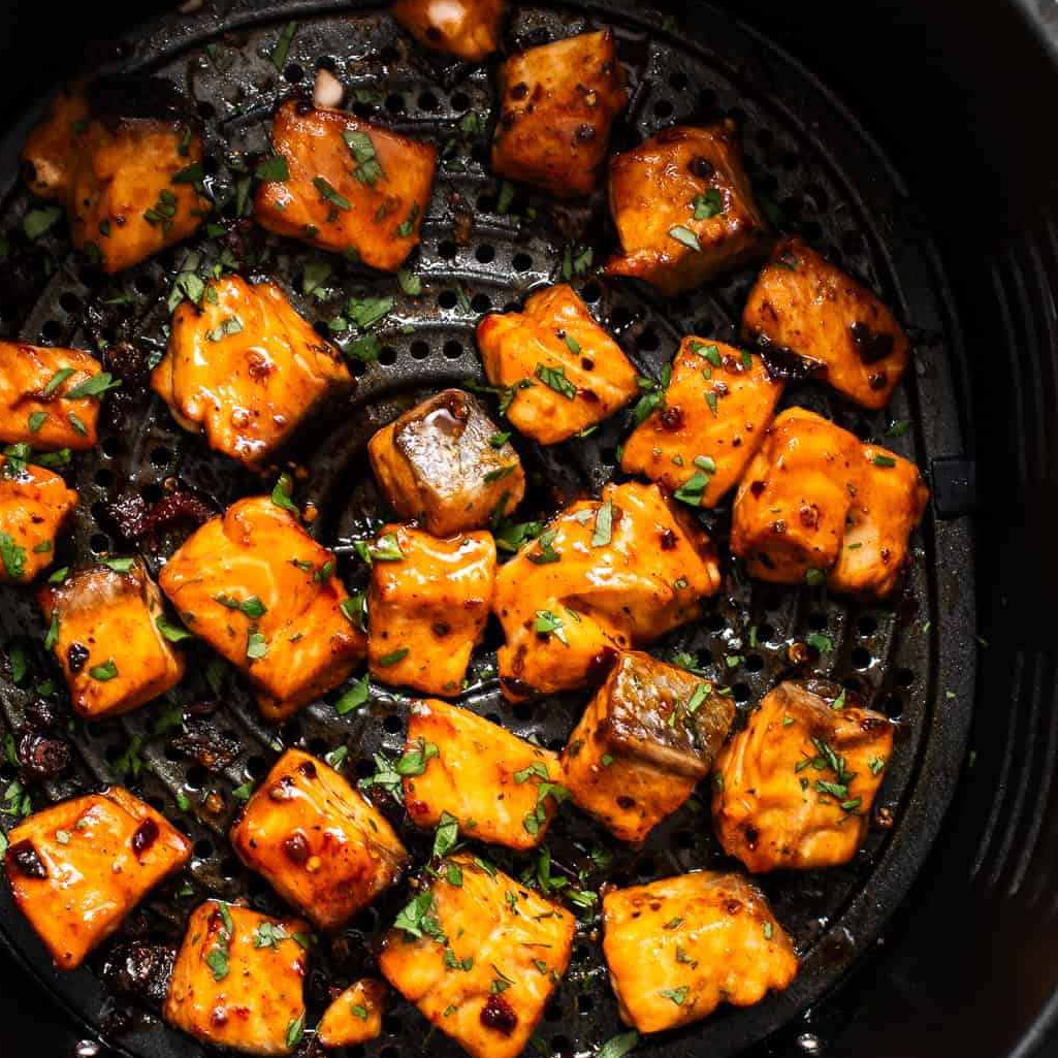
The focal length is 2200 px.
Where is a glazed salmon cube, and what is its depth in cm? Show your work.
Pixel: (600, 587)
Edge pixels: (500, 664), (691, 518)
Span in the image = √((691 - 500)² + (664 - 518)²) = 240 px
Real span ≈ 4.3 cm
Distance from the camera = focal length × real span / span in the image = 2200 × 4.3 / 240 = 39.4 cm
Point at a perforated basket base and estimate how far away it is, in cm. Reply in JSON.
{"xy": [347, 504], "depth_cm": 40.4}
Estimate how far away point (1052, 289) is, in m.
0.38
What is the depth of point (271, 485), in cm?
40.0
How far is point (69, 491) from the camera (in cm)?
39.5
